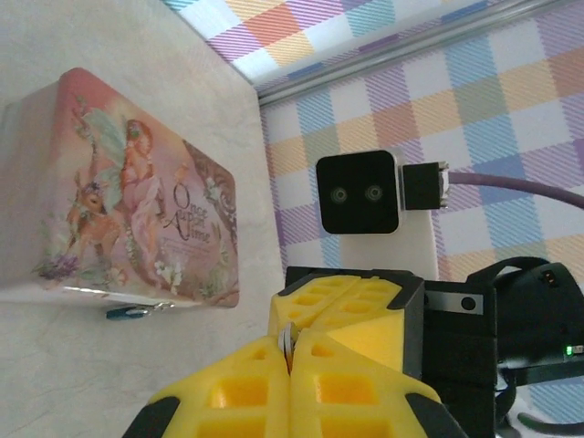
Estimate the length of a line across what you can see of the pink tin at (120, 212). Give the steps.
True span ≈ 18.3 cm
Opposite edges: (120, 93), (120, 302)
Apparent span = 302 - 93 = 209 px
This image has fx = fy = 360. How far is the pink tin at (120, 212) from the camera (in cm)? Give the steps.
Distance from the camera = focal length · true span / apparent span = 360 · 18.3 / 209 = 31.5 cm
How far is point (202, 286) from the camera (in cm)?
37.3
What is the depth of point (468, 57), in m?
0.77
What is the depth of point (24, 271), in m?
0.23
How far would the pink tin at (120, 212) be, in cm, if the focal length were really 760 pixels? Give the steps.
Distance from the camera = focal length · true span / apparent span = 760 · 18.3 / 209 = 66.5 cm
